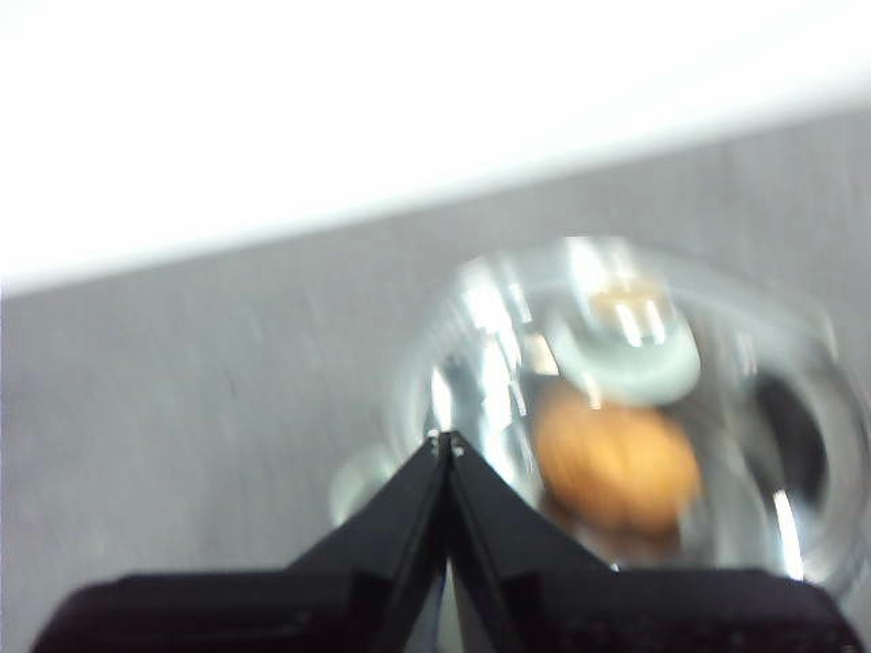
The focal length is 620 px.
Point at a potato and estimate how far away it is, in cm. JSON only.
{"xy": [614, 464], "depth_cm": 35.9}
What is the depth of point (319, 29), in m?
0.66
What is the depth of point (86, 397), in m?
0.55
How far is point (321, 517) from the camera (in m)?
0.43
